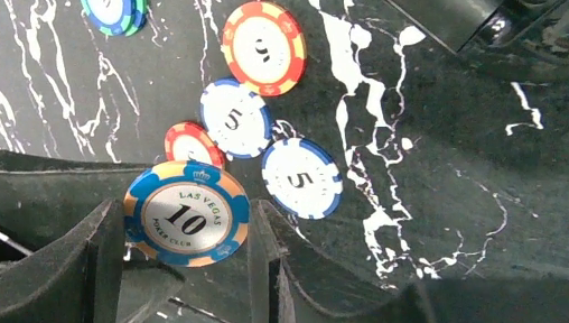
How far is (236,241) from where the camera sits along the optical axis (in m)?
0.152

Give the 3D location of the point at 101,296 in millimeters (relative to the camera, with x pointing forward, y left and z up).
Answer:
(97, 38, -28)

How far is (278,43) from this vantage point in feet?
0.643

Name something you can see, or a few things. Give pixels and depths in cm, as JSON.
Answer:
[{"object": "loose chips", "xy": [235, 117], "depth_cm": 22.7}]

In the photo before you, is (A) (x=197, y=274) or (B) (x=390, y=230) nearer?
(B) (x=390, y=230)

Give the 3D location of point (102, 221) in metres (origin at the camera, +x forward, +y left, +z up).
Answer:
(0.115, 0.045, -0.015)

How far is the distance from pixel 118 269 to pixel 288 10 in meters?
0.121

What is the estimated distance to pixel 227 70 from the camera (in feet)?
0.720

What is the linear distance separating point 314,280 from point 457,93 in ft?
0.360

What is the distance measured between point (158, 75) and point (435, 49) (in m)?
0.139

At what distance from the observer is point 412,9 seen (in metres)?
0.148

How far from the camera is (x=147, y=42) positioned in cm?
24.0

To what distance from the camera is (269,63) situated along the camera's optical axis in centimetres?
20.2

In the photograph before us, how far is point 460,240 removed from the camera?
0.646 feet

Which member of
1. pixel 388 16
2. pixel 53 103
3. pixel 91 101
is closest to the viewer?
pixel 388 16

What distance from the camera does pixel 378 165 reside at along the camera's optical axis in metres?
0.201

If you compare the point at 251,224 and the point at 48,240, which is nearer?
the point at 251,224

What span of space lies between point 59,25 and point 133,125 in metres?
0.076
